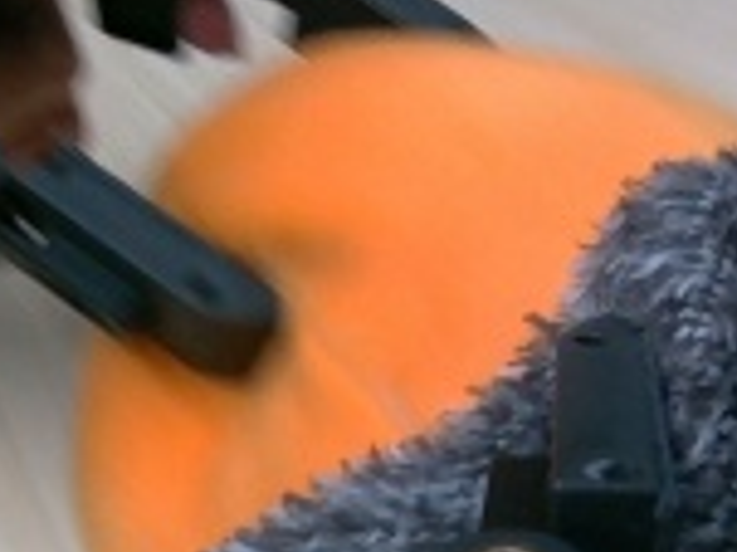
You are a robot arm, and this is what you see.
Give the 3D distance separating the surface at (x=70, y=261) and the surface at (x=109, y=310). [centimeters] About 0.9 cm.
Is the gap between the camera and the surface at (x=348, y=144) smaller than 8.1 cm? No.
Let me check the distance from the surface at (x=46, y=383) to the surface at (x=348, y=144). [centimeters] About 15.3 cm.
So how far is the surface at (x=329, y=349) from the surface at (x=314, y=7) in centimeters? About 7.5 cm.
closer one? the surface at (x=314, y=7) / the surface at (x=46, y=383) The surface at (x=314, y=7).
